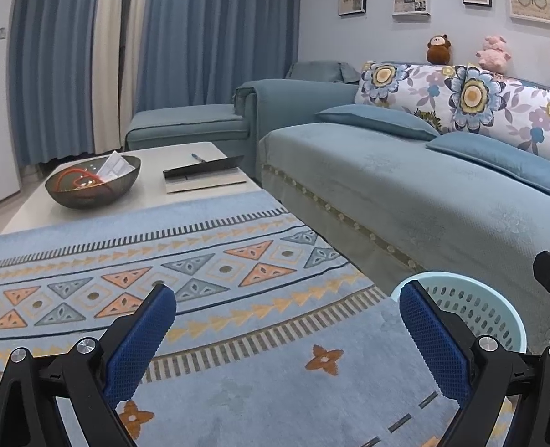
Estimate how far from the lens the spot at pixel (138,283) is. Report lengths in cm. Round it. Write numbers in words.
Thirty-six centimetres
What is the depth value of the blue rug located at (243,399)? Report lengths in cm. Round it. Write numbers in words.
Twenty-two centimetres
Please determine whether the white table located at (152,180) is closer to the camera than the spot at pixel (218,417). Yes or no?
No
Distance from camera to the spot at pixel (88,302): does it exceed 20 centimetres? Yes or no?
Yes
